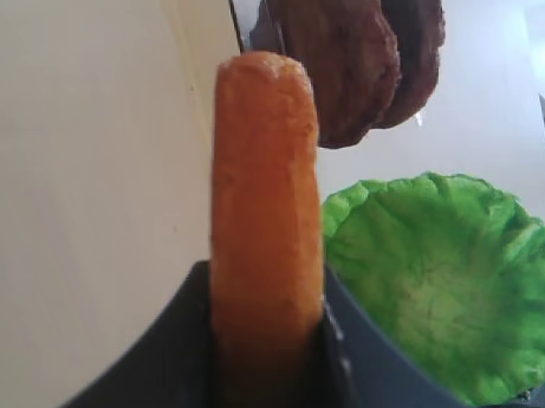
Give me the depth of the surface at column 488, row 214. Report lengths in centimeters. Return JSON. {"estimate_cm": 26.5}
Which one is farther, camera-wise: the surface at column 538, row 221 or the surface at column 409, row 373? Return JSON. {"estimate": "surface at column 538, row 221"}
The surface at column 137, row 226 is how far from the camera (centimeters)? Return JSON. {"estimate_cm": 23.9}
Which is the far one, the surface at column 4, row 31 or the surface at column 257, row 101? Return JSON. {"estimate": "surface at column 4, row 31"}
